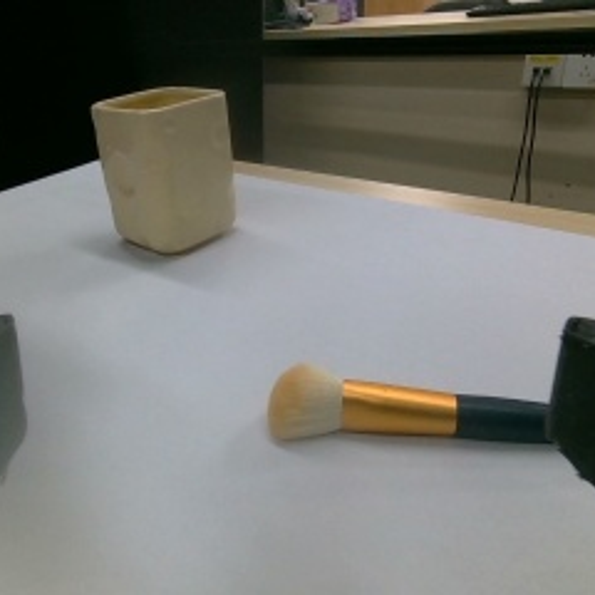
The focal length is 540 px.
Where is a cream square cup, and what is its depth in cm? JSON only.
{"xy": [159, 127], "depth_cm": 35.7}
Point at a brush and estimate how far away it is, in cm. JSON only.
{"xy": [321, 402], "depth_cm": 22.0}
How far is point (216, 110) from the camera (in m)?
0.383
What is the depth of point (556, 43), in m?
0.926
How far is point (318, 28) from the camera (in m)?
1.292
